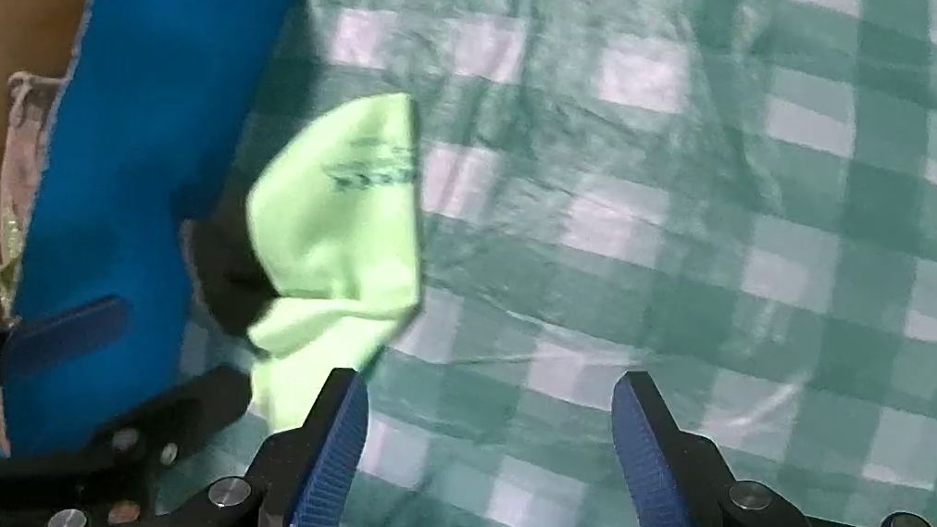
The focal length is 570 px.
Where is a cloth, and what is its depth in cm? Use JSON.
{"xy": [332, 208], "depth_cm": 23.4}
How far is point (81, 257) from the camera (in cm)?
20.2
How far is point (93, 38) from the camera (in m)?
0.176
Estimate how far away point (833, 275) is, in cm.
18.3
